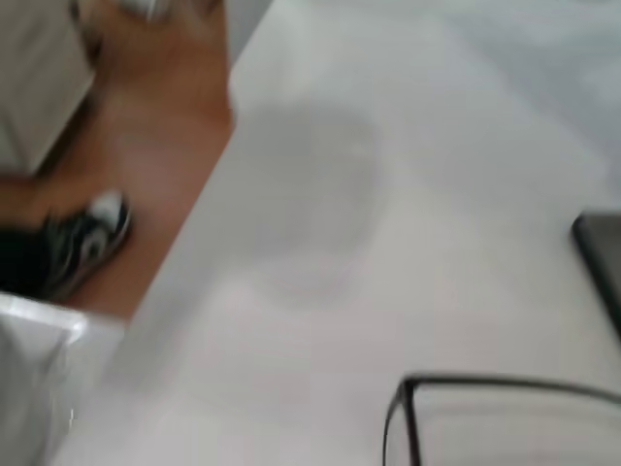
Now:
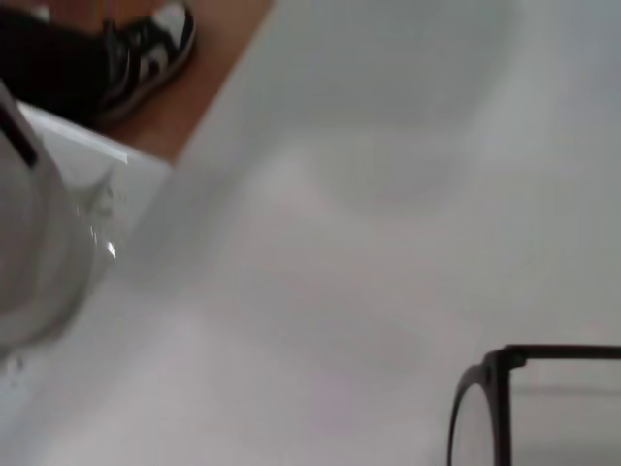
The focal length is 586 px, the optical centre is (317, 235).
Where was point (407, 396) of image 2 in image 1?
[353, 449]
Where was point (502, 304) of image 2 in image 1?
[414, 367]
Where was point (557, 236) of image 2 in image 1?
[445, 311]
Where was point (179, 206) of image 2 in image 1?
[157, 328]
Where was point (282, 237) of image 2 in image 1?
[239, 340]
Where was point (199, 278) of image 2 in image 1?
[177, 380]
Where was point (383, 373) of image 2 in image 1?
[332, 434]
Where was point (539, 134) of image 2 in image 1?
[419, 241]
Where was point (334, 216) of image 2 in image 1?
[277, 318]
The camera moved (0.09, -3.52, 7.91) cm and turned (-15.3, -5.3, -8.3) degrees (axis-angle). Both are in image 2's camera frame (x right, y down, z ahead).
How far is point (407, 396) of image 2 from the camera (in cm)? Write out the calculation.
Match in image 1: (353, 449)
Lens distortion: small
Without the rotation = (353, 449) rotated by (15.3, 5.3, 8.3) degrees = (385, 292)
Disparity in y = 292 - 396 = -104 px
Pixels from centre = 292 - 235 = 57 px
Depth = (focal length * move down - pixels from centre * move ahead) / disparity = (586 * (-3.52) - 57 * 7.91) / (-104) = (-2062.72 - 450.87) / (-104) = -2513.59 / (-104) = 24.2 cm
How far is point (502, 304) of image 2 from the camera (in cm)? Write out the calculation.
Match in image 1: (414, 367)
Lens distortion: small
Without the rotation = (414, 367) rotated by (15.3, 5.3, 8.3) degrees = (459, 226)
Disparity in y = 226 - 304 = -78 px
Pixels from centre = 226 - 235 = -9 px
Depth = (focal length * move down - pixels from centre * move ahead) / disparity = (586 * (-3.52) - (-9) * 7.91) / (-78) = (-2062.72 - (-71.19)) / (-78) = -1991.53 / (-78) = 25.5 cm
